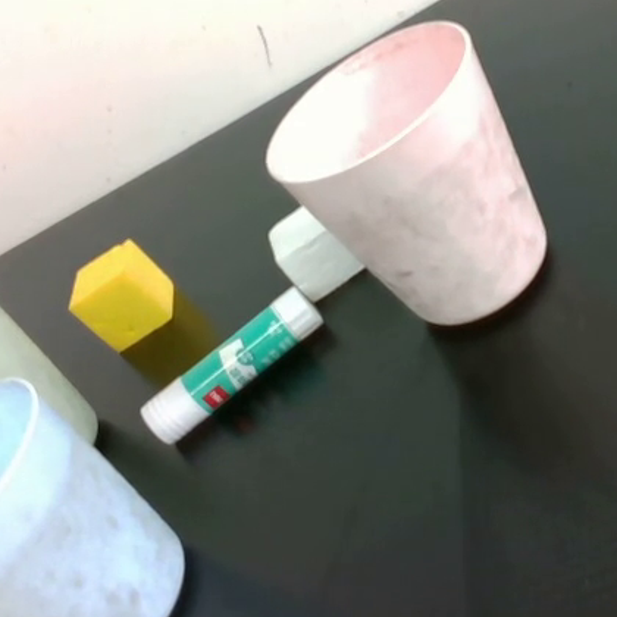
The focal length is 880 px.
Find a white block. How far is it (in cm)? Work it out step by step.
Pixel: (313, 259)
Opposite edges: (277, 223), (339, 285)
Size in pixels = √((339 − 277)² + (285 − 223)²) = 88 px
Physical size ≈ 3.7 cm
Depth = focal length × physical size ÷ size in pixels = 880 × 3.7 ÷ 88 = 37.0 cm
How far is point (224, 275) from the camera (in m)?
0.422
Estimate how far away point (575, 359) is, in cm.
24.9
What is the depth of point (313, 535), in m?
0.265
